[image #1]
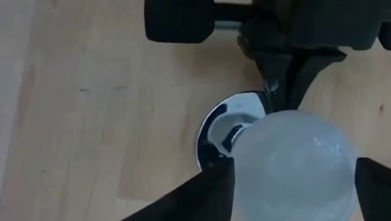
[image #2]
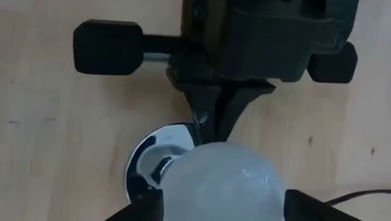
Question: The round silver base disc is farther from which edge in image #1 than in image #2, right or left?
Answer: Left.

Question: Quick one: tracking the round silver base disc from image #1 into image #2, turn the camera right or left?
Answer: Left.

